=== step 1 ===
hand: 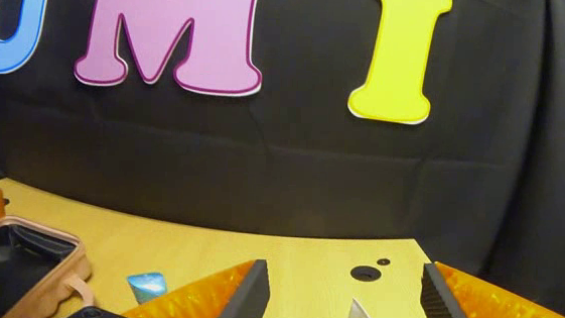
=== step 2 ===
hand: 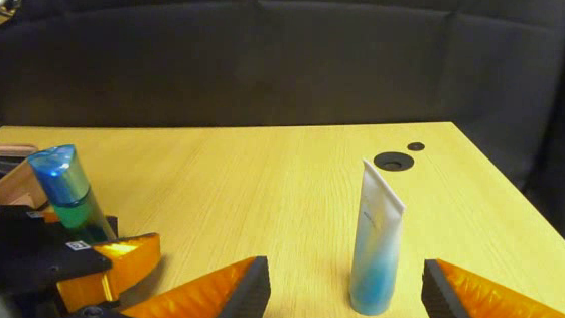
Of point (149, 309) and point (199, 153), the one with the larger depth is point (199, 153).
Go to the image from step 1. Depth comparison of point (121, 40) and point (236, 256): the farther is point (236, 256).
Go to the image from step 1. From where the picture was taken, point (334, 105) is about 55.9 cm away.
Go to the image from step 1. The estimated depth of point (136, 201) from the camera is 66.3 cm.
